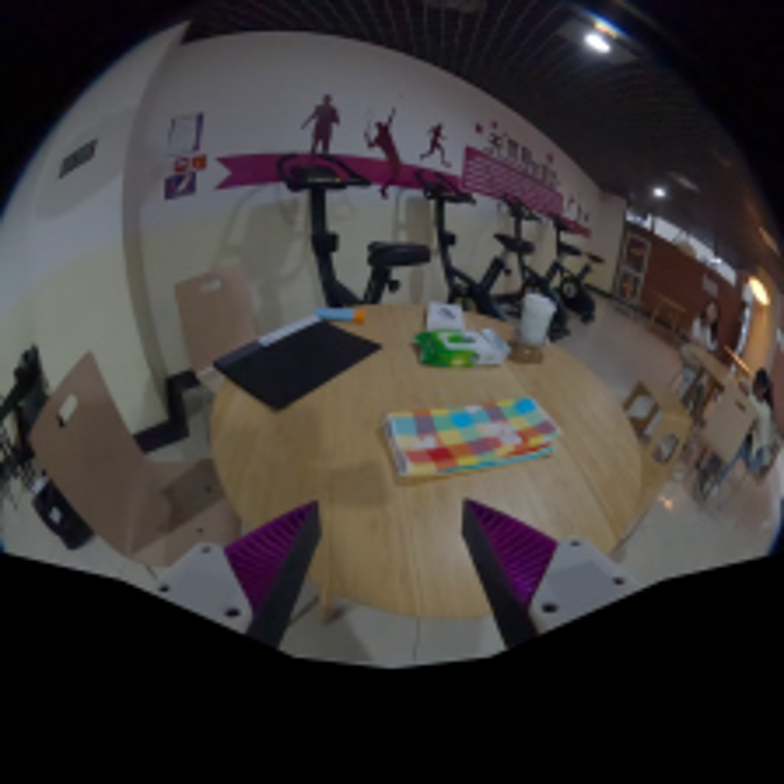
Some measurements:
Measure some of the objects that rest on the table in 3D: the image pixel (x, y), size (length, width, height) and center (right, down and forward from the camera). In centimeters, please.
colorful checkered cloth: [425, 442], [28.1, 12.3, 2.5], [13.7, 6.9, 47.5] cm

